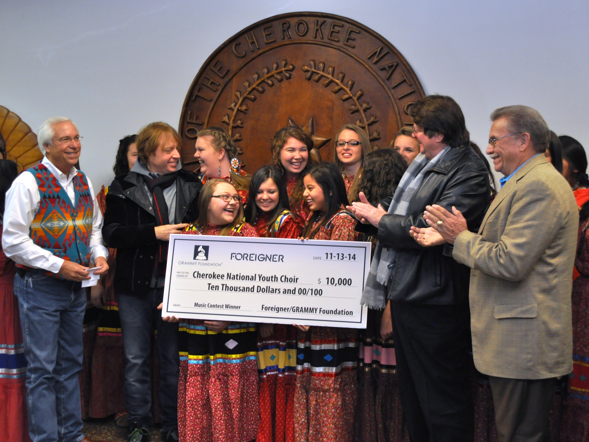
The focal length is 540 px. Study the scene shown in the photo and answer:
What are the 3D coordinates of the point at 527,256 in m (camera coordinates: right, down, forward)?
(0.85, 0.13, 1.99)

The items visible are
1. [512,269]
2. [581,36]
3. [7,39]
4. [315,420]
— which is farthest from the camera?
[7,39]

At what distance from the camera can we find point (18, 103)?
4.85 meters

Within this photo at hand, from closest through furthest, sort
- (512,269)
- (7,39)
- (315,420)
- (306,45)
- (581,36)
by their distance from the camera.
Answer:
(512,269) → (315,420) → (581,36) → (306,45) → (7,39)

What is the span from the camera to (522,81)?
3588 mm

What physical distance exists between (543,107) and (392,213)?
5.66ft

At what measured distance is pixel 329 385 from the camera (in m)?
2.81

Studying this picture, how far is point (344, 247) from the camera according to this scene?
2.78 m

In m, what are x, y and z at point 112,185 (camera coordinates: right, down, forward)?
(-1.10, -0.22, 3.29)

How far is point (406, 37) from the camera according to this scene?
3.85m

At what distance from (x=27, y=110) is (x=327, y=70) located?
8.97 ft

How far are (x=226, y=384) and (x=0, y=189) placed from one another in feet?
5.76

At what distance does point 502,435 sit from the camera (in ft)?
6.99

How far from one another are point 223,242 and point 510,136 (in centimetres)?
150

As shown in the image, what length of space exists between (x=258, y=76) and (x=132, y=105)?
45.1 inches

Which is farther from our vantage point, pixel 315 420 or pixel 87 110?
pixel 87 110

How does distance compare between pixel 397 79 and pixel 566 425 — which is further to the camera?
pixel 397 79

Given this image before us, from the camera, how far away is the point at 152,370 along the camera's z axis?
3608 mm

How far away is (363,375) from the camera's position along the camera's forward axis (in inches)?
116

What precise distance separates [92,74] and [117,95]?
31 cm

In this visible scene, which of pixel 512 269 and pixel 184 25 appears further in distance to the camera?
pixel 184 25

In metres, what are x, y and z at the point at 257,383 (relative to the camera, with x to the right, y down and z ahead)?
(-0.20, 0.88, 2.97)

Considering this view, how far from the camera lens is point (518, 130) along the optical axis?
7.05ft
